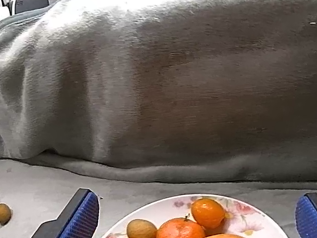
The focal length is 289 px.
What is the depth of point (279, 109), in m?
0.236
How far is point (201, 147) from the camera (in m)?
0.290
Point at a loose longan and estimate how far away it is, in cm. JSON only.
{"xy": [2, 214], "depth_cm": 30.4}
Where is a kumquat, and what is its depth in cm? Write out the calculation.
Location: (207, 213)
Edges: (197, 223), (218, 202)
Apparent span = √((218 - 197)² + (223 - 202)²) = 30 px
Real span ≈ 2.5 cm
Depth = focal length × real span / apparent span = 289 × 2.5 / 30 = 24.1 cm
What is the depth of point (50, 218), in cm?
30.5
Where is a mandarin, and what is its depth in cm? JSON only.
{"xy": [180, 236], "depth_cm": 21.3}
